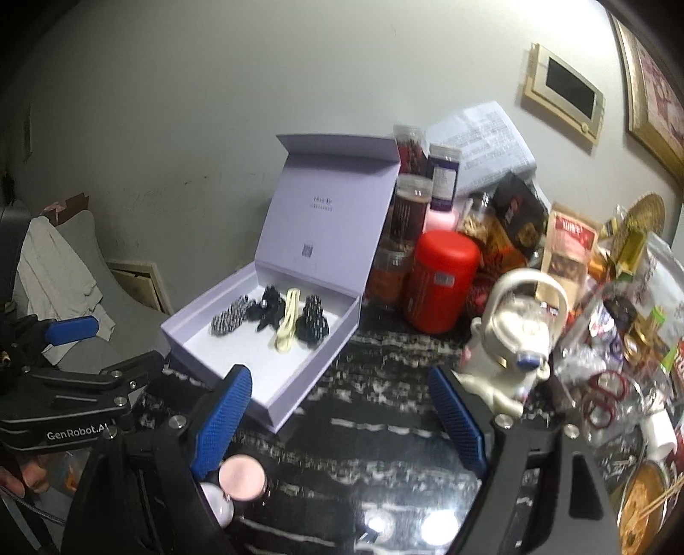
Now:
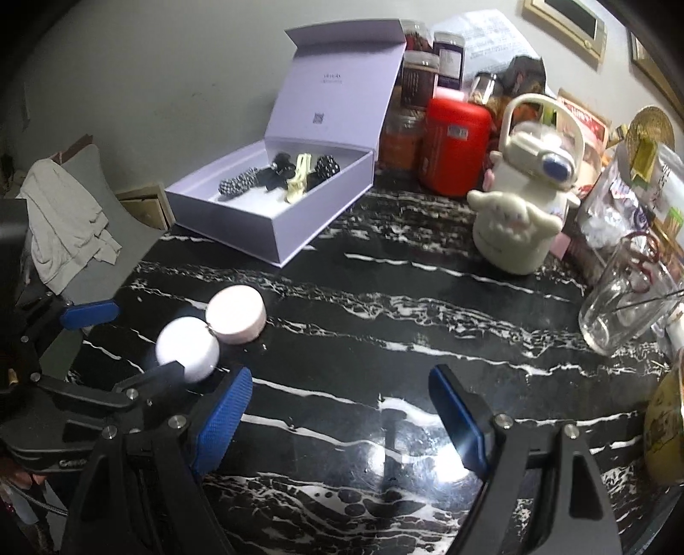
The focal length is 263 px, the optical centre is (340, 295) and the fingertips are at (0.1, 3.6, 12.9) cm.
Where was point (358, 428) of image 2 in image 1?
out of view
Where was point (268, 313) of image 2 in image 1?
[268, 478]
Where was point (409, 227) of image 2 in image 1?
[389, 383]
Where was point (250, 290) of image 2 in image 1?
[253, 462]
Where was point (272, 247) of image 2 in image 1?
[267, 417]
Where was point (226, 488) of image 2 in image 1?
out of view
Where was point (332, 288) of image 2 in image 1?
[319, 455]
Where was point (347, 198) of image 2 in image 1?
[334, 353]
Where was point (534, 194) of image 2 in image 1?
[503, 380]
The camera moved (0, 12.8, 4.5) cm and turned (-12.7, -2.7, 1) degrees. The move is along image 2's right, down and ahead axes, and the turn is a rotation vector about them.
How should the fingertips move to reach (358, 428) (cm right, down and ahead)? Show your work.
In image 1: out of view, so can't triangulate
Depth ≈ 16.1 cm
Right of the camera ≈ 1.2 cm
Down from the camera ≈ 9.1 cm
From the fingertips = (right, down, depth) - fingertips = (1.2, 9.1, 16.1) - (0.1, 3.6, 12.9) = (1.1, 5.5, 3.2) cm
Between the fingers? no
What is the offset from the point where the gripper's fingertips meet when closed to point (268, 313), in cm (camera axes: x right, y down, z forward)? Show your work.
In image 1: (268, 478)
Lens distortion: too large to triangulate
Depth ≈ 22.7 cm
Right of the camera ≈ -6.4 cm
Down from the camera ≈ 1.6 cm
From the fingertips = (right, down, depth) - fingertips = (-6.4, 1.6, 22.7) - (0.1, 3.6, 12.9) = (-6.5, -2.0, 9.8) cm
Between the fingers? no
